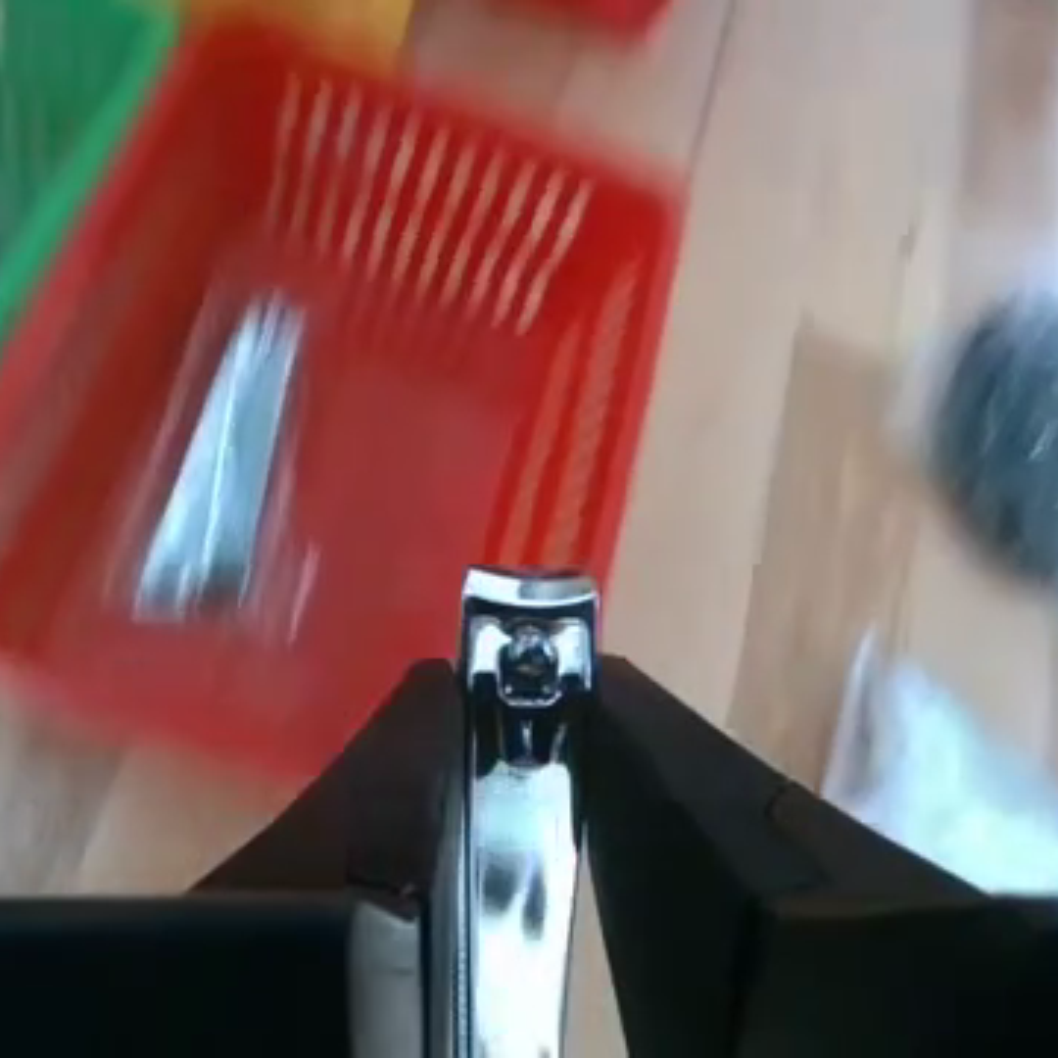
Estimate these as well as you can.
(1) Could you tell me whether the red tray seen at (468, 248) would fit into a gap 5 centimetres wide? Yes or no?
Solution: no
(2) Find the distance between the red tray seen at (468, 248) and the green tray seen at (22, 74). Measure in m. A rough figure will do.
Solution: 0.11
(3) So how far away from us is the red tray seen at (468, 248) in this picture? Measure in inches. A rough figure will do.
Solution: 10
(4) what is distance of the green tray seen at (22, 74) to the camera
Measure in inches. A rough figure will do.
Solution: 9
